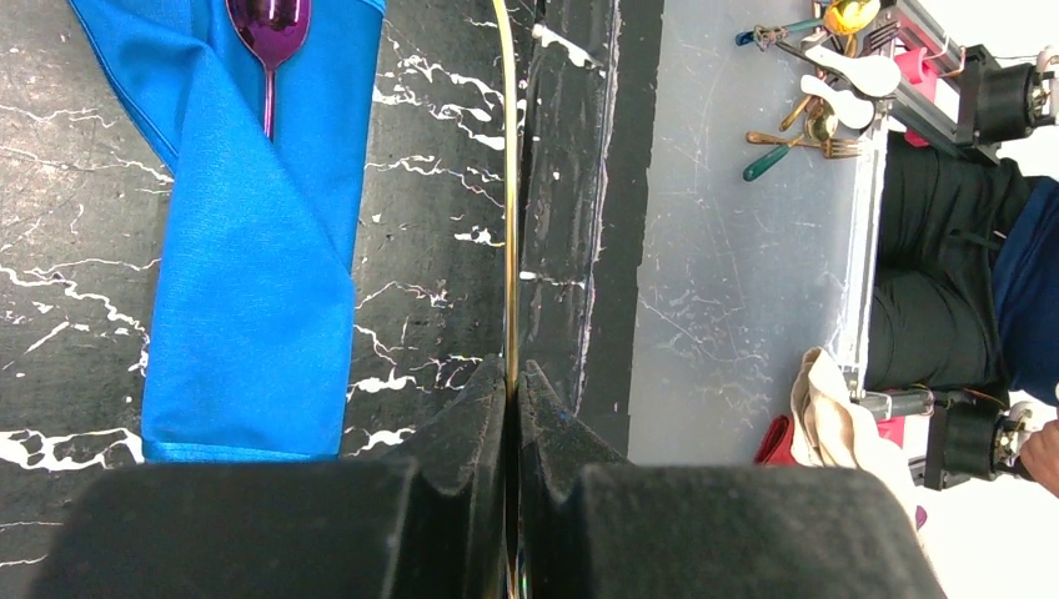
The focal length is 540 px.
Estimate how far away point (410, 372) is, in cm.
33.1
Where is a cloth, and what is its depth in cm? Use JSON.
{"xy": [1027, 265], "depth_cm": 77.3}
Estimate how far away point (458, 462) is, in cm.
7.9
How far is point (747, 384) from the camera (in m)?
0.553
